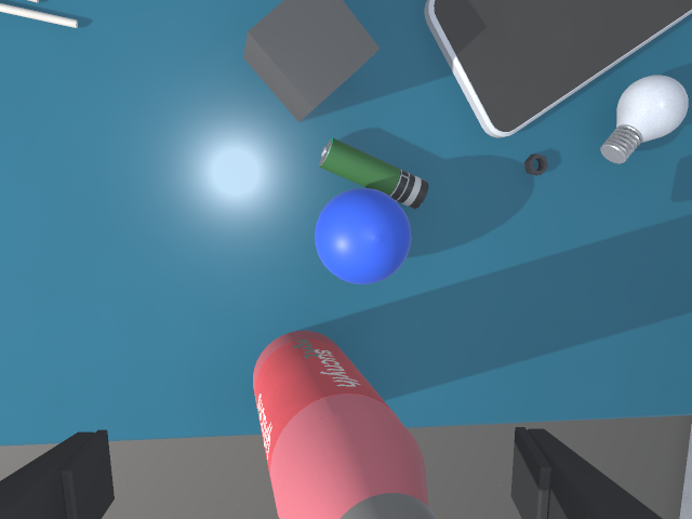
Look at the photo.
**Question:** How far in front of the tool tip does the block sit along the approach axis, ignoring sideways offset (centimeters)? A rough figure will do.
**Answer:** 10 centimeters

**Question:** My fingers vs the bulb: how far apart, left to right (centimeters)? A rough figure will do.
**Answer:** 15 centimeters to the right

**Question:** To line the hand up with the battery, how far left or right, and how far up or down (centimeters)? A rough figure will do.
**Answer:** 2 centimeters to the right, 6 centimeters up

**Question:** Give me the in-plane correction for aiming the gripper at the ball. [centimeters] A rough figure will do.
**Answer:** 1 centimeter to the right, 4 centimeters up

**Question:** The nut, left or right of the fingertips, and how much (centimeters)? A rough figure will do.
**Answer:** 11 centimeters to the right

